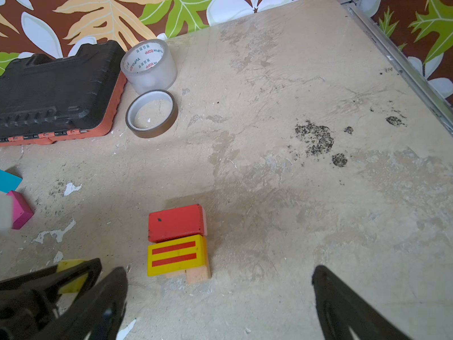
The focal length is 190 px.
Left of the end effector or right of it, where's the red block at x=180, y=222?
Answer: left
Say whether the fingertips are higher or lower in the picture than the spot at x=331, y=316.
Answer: higher
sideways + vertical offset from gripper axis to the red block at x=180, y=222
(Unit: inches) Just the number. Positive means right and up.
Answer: (-1.5, -2.1)
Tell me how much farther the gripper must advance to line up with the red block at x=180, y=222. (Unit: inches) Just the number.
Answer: 3.9
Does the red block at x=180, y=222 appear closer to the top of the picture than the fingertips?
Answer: yes
